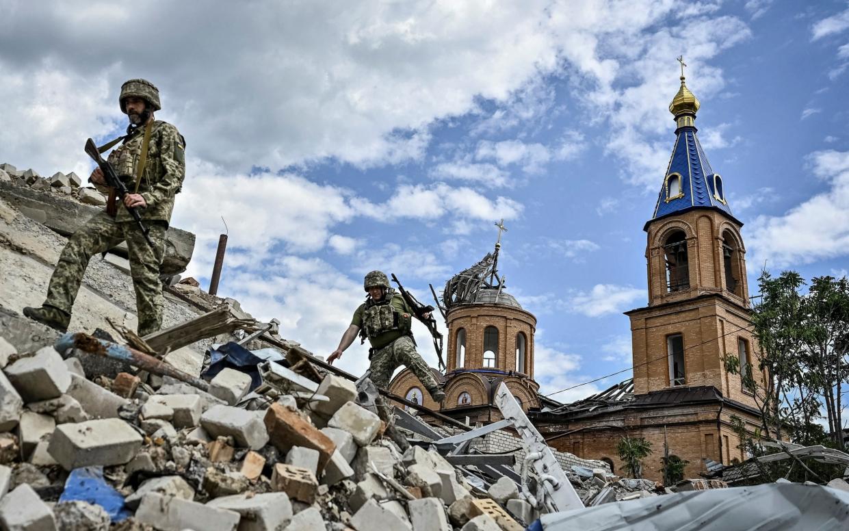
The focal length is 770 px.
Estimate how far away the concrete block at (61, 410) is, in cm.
360.4
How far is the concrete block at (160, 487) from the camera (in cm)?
335.0
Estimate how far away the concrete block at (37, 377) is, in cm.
358.8
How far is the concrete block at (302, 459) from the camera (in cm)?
388.3
